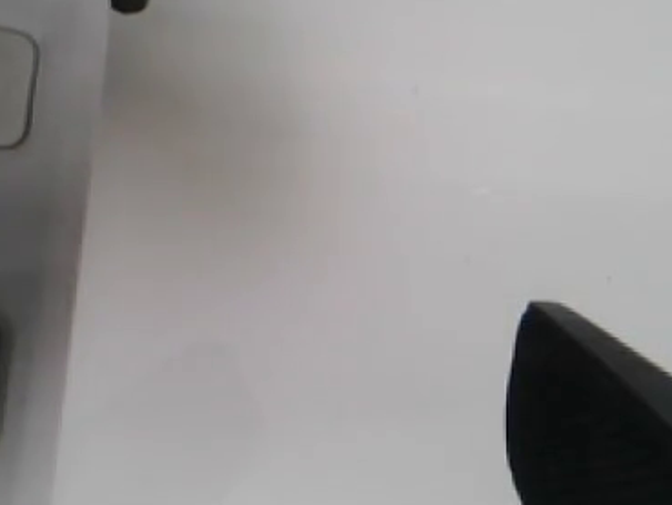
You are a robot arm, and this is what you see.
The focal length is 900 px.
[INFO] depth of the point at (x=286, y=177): 0.16 metres
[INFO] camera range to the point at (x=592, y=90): 0.18 metres
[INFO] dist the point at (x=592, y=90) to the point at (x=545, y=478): 0.10 metres
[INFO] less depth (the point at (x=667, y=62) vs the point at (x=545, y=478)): the point at (x=545, y=478)
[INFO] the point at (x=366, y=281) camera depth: 0.16 metres
